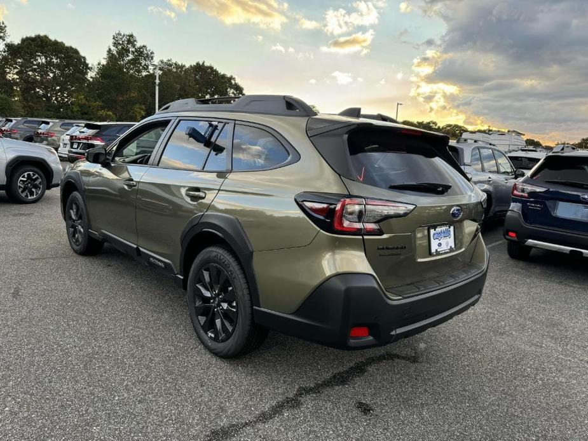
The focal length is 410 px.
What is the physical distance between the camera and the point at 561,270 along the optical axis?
5652 mm

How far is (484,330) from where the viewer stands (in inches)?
140

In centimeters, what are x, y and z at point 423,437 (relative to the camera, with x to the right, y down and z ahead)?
(70, 117, 220)

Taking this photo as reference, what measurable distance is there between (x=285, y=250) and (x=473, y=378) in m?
1.64

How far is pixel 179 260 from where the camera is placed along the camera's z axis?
10.3 feet

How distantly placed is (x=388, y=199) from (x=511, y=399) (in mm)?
1549

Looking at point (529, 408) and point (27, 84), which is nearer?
point (529, 408)

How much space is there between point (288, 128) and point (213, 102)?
1.26 m

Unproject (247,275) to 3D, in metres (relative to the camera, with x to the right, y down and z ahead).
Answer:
(-0.29, 0.34, 2.53)

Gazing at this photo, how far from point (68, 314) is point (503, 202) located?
24.0 ft

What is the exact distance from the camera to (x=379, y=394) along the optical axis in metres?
2.56

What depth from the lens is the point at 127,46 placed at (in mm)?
44031

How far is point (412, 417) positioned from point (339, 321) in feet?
2.52

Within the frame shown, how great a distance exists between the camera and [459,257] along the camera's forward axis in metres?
2.76

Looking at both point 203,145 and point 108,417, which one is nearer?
point 108,417

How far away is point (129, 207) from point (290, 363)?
203 cm

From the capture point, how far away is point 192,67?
235ft

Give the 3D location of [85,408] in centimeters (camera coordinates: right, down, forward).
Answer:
(-115, 104, 227)

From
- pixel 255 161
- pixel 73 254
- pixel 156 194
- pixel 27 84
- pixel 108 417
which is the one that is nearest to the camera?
pixel 108 417

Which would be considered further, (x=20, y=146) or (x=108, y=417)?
(x=20, y=146)

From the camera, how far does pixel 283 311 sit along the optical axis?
7.73ft

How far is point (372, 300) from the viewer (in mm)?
2170

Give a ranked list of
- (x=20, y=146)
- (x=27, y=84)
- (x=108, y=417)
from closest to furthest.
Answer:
(x=108, y=417)
(x=20, y=146)
(x=27, y=84)
